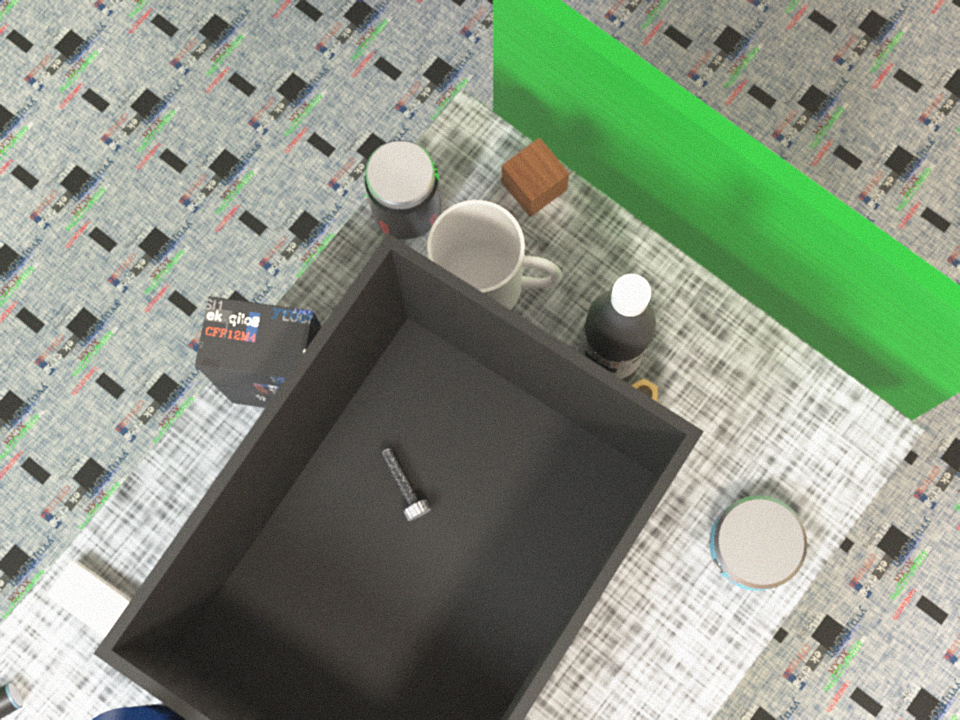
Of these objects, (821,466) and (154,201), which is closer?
(821,466)

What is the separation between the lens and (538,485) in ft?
4.128

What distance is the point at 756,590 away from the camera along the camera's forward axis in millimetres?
1223

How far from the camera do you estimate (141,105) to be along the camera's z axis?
2361mm

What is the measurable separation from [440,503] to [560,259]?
26.7cm

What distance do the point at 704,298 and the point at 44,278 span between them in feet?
4.543

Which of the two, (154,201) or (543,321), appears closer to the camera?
(543,321)

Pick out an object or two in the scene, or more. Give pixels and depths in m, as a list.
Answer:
- block [89,597]: 1.219 m
- bolt [406,489]: 1.244 m

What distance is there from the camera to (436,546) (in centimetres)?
124.6

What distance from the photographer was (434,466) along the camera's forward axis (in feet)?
4.145

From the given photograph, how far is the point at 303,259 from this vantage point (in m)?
2.294

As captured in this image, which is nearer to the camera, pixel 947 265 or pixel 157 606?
pixel 157 606

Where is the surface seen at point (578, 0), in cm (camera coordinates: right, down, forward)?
(17.7, -64.5, 239.8)

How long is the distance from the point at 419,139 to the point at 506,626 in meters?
0.487

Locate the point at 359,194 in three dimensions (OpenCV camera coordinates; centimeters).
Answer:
(-20.9, -28.7, 231.9)

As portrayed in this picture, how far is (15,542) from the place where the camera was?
2189 mm

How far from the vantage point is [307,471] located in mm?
1264

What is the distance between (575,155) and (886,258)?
0.420m
